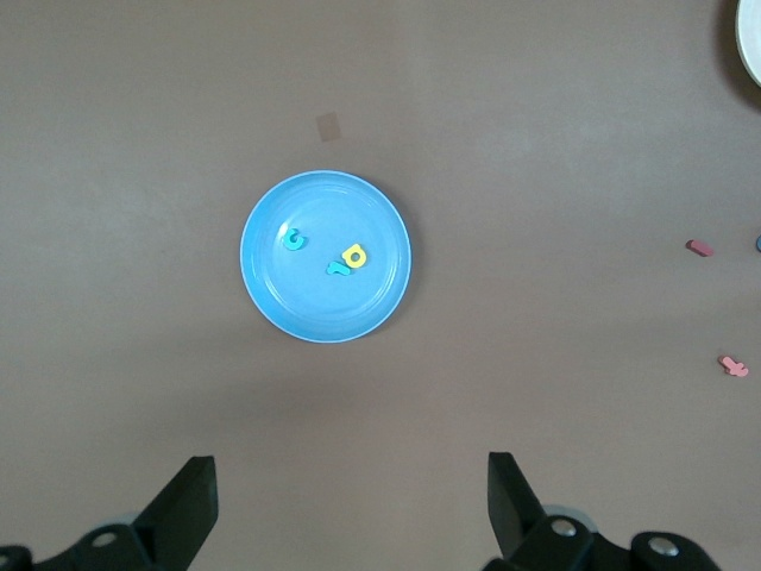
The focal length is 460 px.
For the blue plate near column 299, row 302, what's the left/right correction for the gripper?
Left: 9.3 cm
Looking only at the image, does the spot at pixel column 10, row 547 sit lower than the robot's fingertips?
Yes
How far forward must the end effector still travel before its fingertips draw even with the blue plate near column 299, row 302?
39.3 cm
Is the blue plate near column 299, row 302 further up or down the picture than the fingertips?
Up
